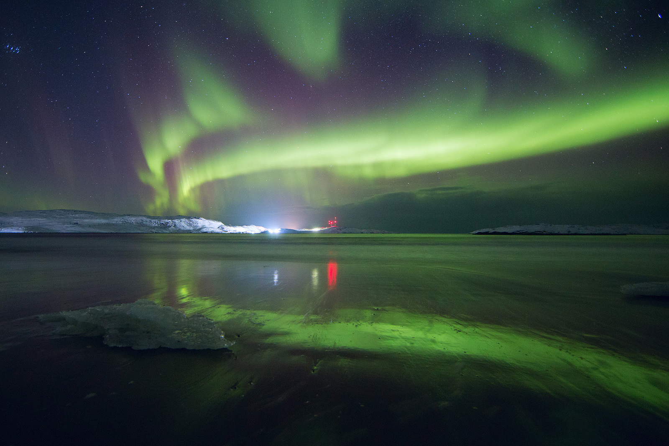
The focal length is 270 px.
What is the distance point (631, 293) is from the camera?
323 inches

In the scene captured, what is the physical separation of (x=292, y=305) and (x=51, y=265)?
15958mm

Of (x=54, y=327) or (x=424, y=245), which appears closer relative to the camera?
(x=54, y=327)

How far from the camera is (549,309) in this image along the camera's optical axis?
6.73m

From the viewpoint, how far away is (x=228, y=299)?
753 centimetres

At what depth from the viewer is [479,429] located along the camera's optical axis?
8.24ft

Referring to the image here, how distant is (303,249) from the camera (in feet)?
106

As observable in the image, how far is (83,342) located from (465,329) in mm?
6771

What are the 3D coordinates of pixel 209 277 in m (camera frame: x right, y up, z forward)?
(-5.35, -2.31, 11.42)

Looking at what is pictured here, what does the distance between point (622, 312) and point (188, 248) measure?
35818mm

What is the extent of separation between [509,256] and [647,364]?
22.3 metres

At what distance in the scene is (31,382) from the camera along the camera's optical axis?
10.9ft

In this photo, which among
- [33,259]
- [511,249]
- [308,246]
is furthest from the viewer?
[308,246]

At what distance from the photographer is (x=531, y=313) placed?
6.42m

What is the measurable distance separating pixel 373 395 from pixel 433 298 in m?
5.35

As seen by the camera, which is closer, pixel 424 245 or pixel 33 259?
pixel 33 259

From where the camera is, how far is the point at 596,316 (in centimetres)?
620

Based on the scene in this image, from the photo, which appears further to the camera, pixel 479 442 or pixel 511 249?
pixel 511 249

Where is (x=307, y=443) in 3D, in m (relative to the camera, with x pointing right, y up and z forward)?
(-0.23, -1.92, 2.33)

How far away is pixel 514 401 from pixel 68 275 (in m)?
15.8

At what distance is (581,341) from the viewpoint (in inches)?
185

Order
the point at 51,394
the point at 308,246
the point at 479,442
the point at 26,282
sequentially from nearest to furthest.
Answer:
the point at 479,442
the point at 51,394
the point at 26,282
the point at 308,246

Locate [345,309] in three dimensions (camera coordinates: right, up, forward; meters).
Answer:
(0.28, -2.14, 6.59)
